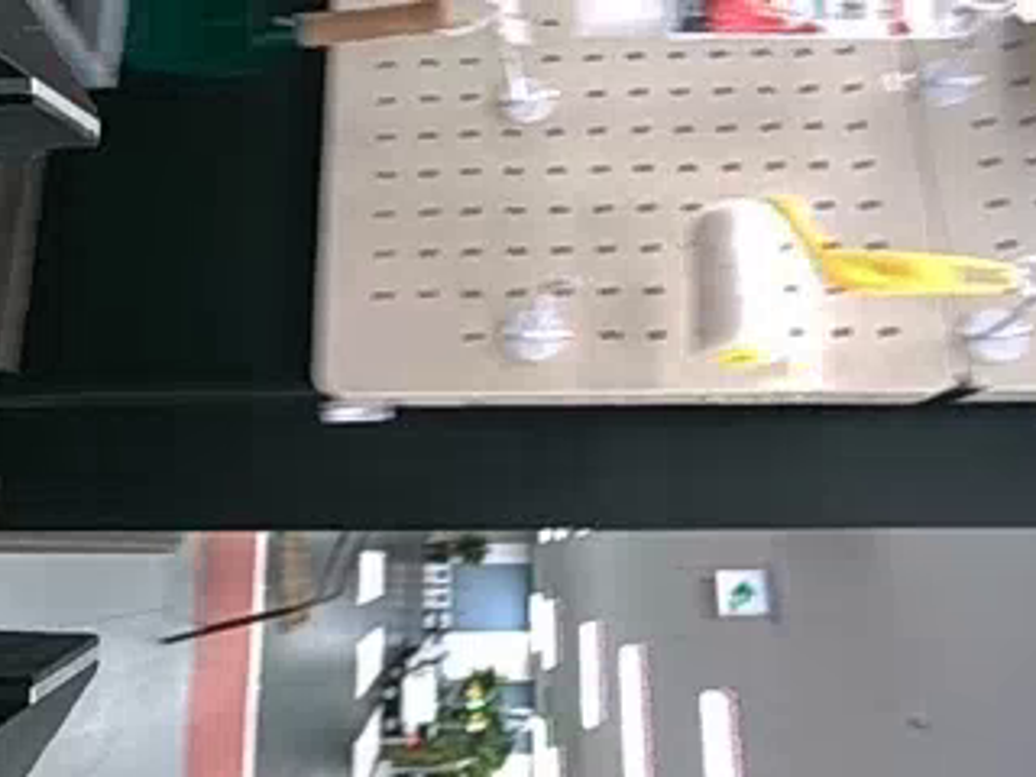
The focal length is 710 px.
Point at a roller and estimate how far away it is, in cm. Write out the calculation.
Pixel: (765, 263)
Opposite edges: (691, 281), (1021, 281)
Size in the image = 1021 − 691 = 330 px
Real size ≈ 16.6 cm
Depth = focal length × real size ÷ size in the image = 710 × 16.6 ÷ 330 = 35.7 cm
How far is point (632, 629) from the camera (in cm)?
393.8
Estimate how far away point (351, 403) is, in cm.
49.7
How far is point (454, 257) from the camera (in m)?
0.462
